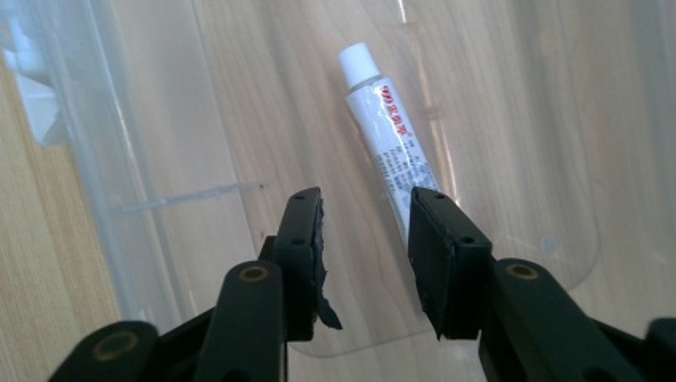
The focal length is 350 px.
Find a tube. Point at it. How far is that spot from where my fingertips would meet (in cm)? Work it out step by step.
Where the fingertips would meet: pixel (364, 211), depth ≈ 11.2 cm
Tube: pixel (373, 101), depth ≈ 14.2 cm
Forward = object depth − fingertip depth = 14.2 − 11.2 = 3.0 cm
Right of the fingertips ≈ 0.6 cm
Down from the fingertips ≈ -4.3 cm
Distance = √(forward² + right² + down²) = √(3.0² + 0.6² + (-4.3)²) = 5.3 cm
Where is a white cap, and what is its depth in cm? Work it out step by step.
Location: (359, 69)
Edge pixels: (349, 46), (364, 80)
Size in the image = √((364 − 349)² + (80 − 46)²) = 37 px
Physical size ≈ 1.6 cm
Depth = focal length × physical size / size in the image = 350 × 1.6 / 37 = 15.1 cm
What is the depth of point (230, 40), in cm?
16.0
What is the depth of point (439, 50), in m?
0.167
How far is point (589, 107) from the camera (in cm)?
17.5
